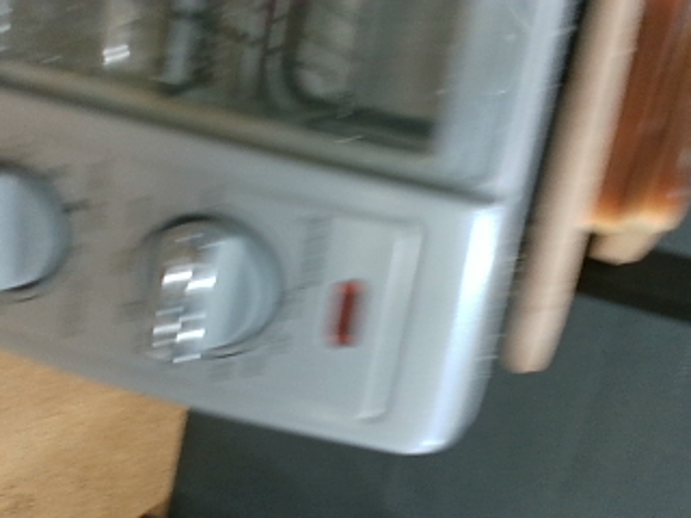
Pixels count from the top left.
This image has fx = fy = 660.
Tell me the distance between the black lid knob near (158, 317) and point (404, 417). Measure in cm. not in this picture
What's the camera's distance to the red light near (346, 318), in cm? 18
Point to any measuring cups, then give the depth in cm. not in frame
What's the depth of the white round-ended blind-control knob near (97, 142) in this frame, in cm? no white round-ended blind-control knob visible
